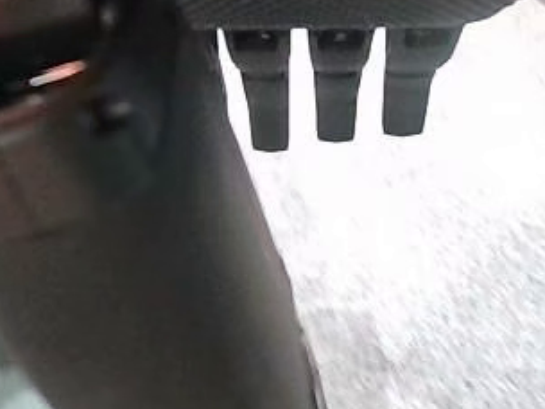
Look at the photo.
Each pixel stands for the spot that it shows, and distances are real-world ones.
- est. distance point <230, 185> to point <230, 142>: 0.6 cm.
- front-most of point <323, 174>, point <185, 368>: Point <185, 368>.
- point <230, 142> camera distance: 7.1 cm.
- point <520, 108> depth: 68.4 cm.
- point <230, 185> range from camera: 7.1 cm.
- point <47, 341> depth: 6.9 cm.
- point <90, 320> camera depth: 6.7 cm.
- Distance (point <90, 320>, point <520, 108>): 72.0 cm.
